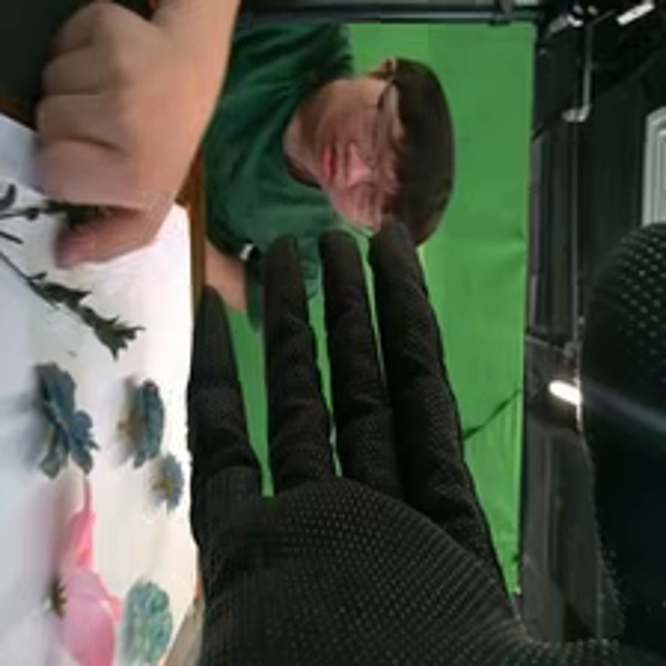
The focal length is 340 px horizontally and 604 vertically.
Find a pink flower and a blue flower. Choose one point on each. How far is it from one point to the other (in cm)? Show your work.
Pink flower: at (87, 616), depth ~ 23.2 cm
Blue flower: at (150, 622), depth ~ 31.1 cm
Gap across the image ~ 4.1 cm
Depth gap = 31.1 - 23.2 = 7.9 cm
Distance = sqrt(gap across the image**2 + depth gap**2) = sqrt(4.1**2 + 7.9**2) = 8.9 cm
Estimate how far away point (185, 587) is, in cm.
43.4
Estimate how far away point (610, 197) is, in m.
2.655
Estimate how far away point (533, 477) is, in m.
3.041
